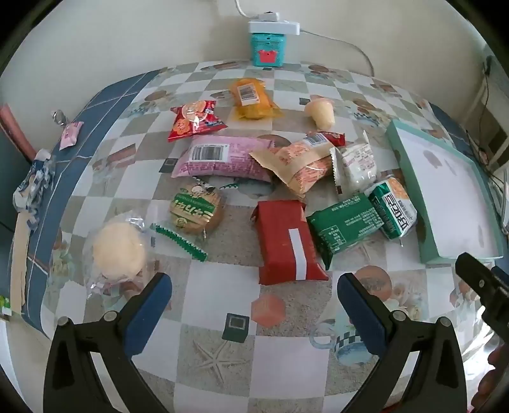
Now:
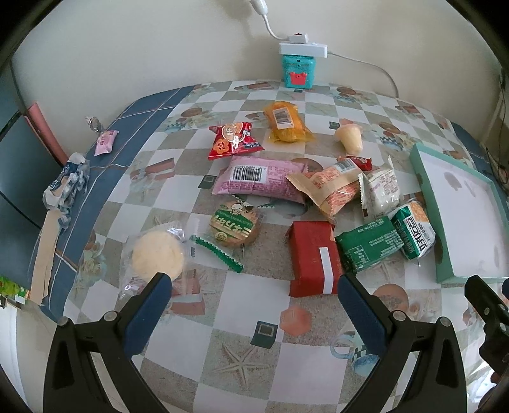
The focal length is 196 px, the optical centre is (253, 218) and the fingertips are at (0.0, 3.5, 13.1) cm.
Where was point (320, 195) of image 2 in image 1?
[288, 171]
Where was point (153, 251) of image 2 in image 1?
[113, 244]
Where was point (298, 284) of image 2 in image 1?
[267, 270]
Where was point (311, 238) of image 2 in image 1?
[279, 219]
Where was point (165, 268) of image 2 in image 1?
[126, 262]
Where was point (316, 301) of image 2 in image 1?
[289, 288]
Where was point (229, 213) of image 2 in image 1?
[189, 196]
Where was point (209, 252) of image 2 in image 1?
[169, 241]
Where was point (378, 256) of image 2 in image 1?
[356, 236]
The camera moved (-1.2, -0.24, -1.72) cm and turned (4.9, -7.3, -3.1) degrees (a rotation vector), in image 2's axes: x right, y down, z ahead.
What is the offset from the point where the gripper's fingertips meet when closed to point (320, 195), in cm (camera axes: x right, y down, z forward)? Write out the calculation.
Same point in image 1: (288, 171)
Lens distortion: small
Corrected for the turn = (288, 171) rotated by (-4.9, 7.3, 3.1) degrees = (316, 190)
Disparity in y = 190 - 195 = -5 px, too small to triangulate
Estimated depth ~ 18.6 cm
Right of the camera ~ 6.6 cm
Down from the camera ~ -2.3 cm
Offset = (right, down, depth) - fingertips = (6.6, -2.3, 18.6) - (0.0, 3.5, 13.1) = (6.6, -5.8, 5.5) cm
Between the fingers? no
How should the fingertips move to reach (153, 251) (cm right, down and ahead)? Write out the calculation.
Same point in image 1: (113, 244)
Lens distortion: too large to triangulate
Estimated depth ~ 17.1 cm
Right of the camera ~ -9.7 cm
Down from the camera ~ 3.2 cm
Offset = (right, down, depth) - fingertips = (-9.7, 3.2, 17.1) - (0.0, 3.5, 13.1) = (-9.7, -0.3, 4.0) cm
Between the fingers? no
